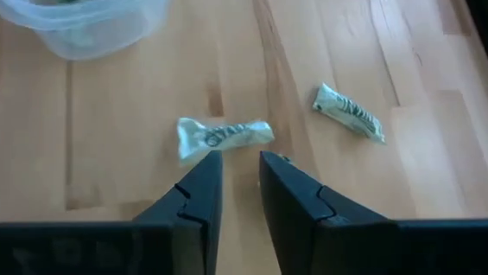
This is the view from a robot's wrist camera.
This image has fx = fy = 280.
**Question:** how wide the green-and-white wrapper at (336, 105) is? Answer in a sentence.
**Answer:** From the image, the width of the green-and-white wrapper at (336, 105) is estimated at 1.6 cm.

**Question:** What's the z-distance of the green-and-white wrapper at (336, 105) from the camera? Answer in a sentence.
**Answer:** The scene depth at the green-and-white wrapper at (336, 105) is 18.7 cm.

